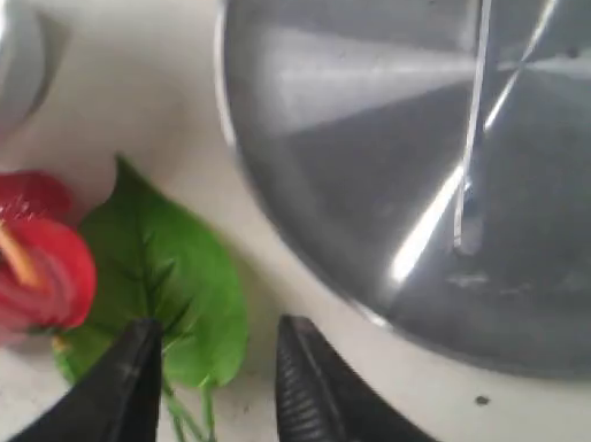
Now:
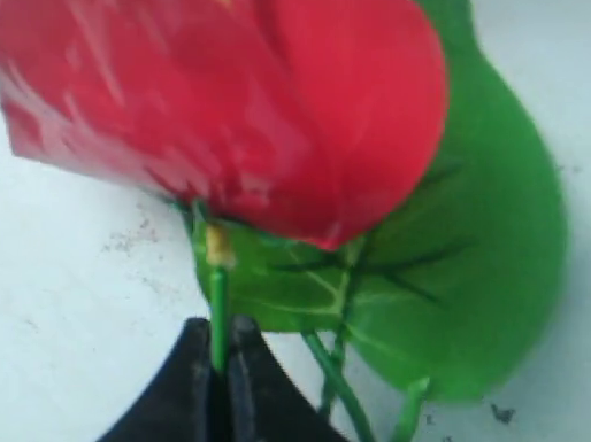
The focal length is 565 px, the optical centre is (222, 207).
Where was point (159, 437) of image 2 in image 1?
on the gripper
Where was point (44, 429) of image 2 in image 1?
out of view
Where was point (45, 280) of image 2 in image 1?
out of view
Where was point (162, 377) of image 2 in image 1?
on the gripper
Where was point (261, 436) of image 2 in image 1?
on the gripper
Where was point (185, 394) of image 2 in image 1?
on the gripper
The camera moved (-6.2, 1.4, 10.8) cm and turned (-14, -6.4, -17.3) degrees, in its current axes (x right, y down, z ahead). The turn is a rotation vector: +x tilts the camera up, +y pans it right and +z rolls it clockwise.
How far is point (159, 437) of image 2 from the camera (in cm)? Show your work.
Same point in image 1: it moves with the camera, so can't triangulate
Estimated depth ≈ 7.3 cm
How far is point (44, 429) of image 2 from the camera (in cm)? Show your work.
Same point in image 1: out of view, so can't triangulate
Estimated depth ≈ 19.7 cm
